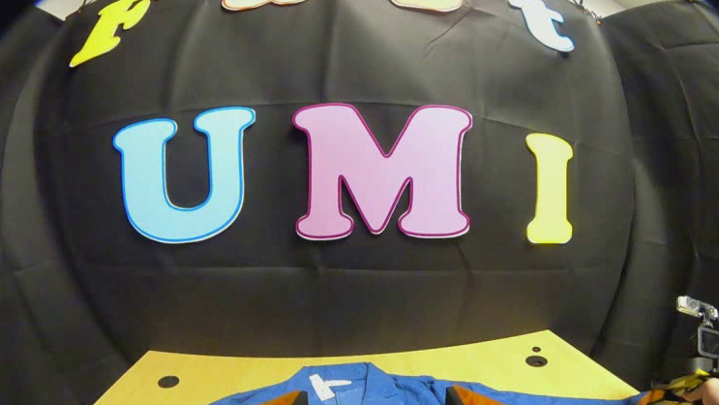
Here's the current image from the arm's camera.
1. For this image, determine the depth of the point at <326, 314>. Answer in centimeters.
62.0 centimeters
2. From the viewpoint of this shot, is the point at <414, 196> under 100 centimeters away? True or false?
True
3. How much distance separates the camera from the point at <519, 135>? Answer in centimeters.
60.7 centimeters
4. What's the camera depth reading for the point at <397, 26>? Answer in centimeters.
59.2 centimeters
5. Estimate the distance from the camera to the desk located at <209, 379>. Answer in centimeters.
54.3 centimeters
